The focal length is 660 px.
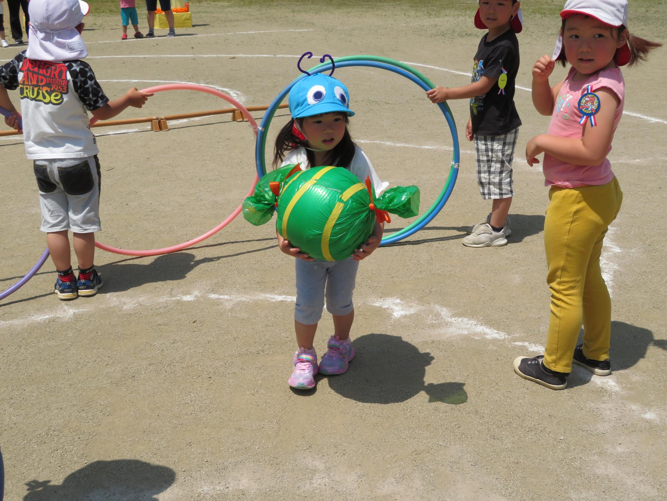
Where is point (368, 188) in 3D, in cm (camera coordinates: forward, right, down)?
(334, 18, -32)

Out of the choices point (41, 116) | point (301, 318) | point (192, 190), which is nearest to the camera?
point (301, 318)

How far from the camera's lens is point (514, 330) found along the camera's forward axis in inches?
170

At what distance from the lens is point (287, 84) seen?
1162cm

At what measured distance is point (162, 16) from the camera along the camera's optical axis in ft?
61.5

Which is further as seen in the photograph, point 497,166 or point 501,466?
point 497,166

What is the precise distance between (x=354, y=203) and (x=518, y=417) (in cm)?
145

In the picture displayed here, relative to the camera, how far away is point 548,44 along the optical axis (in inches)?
570

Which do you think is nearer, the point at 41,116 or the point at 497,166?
the point at 41,116

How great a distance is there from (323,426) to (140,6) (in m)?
23.0

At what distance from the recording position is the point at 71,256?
5574 millimetres

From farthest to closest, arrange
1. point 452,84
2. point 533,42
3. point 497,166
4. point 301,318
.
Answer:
point 533,42, point 452,84, point 497,166, point 301,318

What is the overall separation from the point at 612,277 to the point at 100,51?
536 inches

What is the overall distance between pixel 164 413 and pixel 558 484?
2039 mm

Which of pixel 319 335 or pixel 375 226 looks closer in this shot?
pixel 375 226

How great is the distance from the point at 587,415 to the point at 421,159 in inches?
182

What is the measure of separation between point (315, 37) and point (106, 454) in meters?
14.7

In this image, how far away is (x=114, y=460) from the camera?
3.22 meters

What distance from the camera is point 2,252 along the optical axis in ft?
18.5

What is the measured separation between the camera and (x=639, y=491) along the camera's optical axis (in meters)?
2.95

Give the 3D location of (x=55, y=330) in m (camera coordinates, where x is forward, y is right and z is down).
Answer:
(4.46, -1.89, 0.55)

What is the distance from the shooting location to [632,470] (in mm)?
3068

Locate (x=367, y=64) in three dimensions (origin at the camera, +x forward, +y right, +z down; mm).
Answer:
(5137, 262, -1450)
